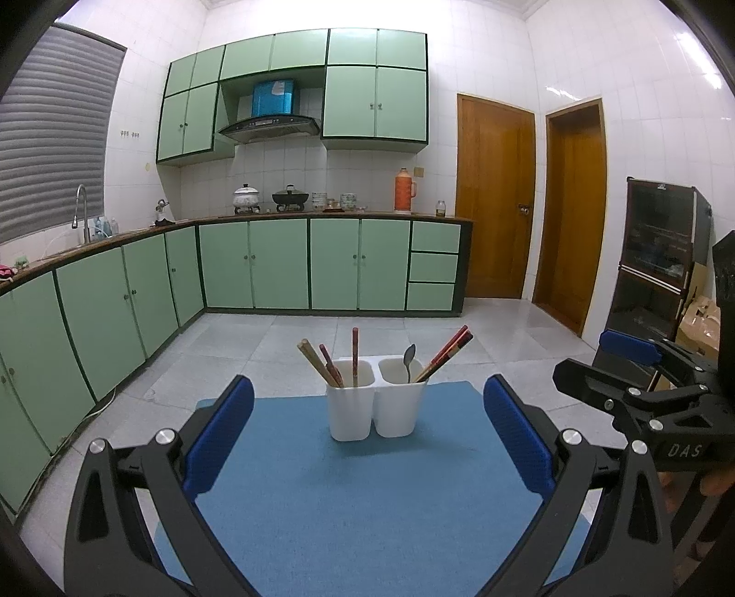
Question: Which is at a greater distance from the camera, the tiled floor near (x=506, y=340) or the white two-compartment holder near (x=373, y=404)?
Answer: The tiled floor.

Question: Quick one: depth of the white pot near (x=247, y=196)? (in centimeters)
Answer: Around 204.7 cm.

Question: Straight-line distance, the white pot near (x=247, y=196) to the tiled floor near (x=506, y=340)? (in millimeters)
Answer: Around 2302 mm.

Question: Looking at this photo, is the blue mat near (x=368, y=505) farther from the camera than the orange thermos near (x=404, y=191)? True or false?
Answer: False.

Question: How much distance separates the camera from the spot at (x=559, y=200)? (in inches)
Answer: Around 88.7 in.

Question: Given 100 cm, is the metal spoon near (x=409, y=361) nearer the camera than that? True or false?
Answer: True.

